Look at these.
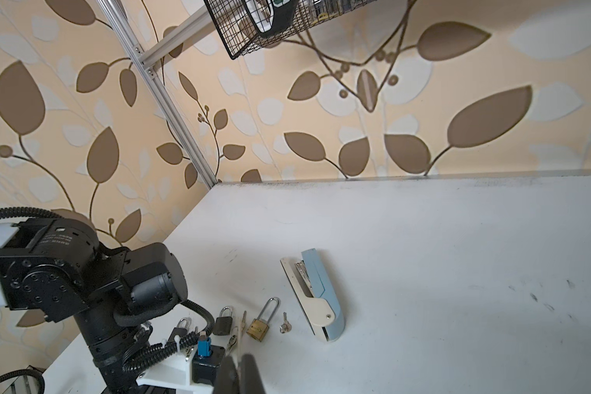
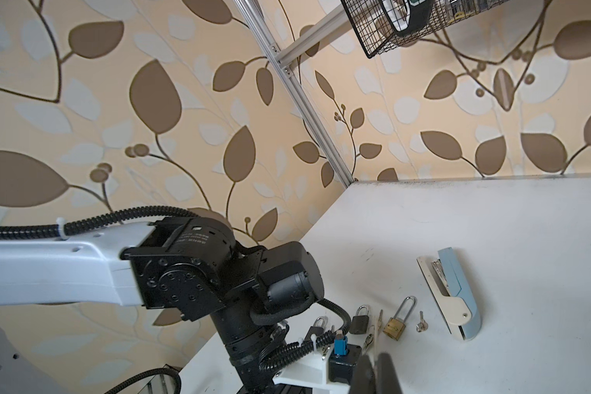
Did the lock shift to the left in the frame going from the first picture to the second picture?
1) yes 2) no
2) no
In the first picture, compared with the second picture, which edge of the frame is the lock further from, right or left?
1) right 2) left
1) right
